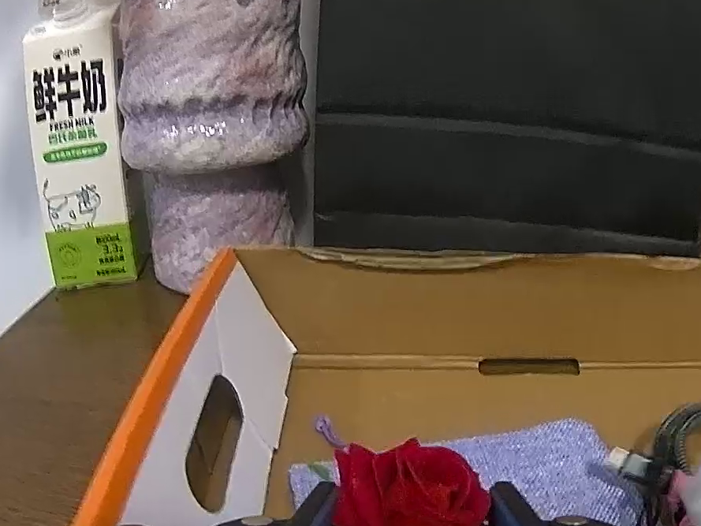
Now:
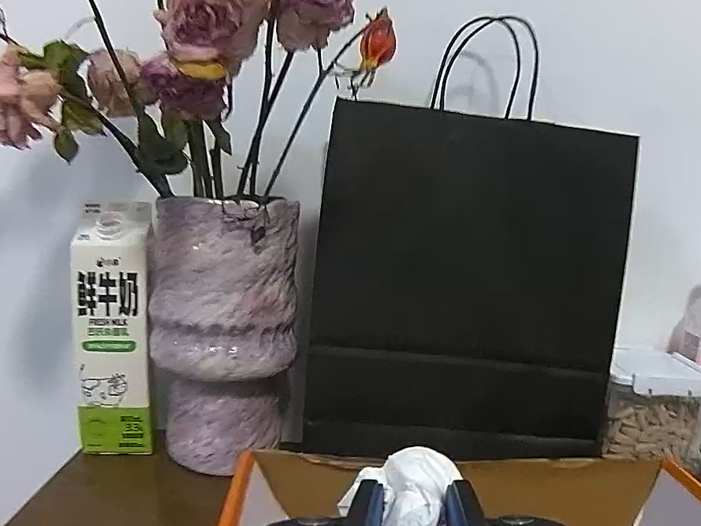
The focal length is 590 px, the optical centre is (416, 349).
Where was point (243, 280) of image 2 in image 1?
[225, 39]
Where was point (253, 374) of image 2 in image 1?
[245, 159]
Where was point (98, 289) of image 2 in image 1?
[58, 87]
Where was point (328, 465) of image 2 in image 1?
[340, 262]
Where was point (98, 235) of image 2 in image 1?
[55, 25]
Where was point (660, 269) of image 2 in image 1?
out of view
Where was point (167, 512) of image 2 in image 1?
[141, 346]
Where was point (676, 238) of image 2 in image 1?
out of view
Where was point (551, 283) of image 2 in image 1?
[636, 31]
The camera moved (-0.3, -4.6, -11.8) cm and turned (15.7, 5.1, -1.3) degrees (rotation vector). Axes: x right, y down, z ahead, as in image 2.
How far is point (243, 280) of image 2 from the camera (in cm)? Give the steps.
Match in image 1: (225, 39)
Lens distortion: too large to triangulate
Estimated depth ≈ 45.4 cm
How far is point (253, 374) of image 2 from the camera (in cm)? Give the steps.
Match in image 1: (245, 159)
Lens distortion: too large to triangulate
Estimated depth ≈ 47.5 cm
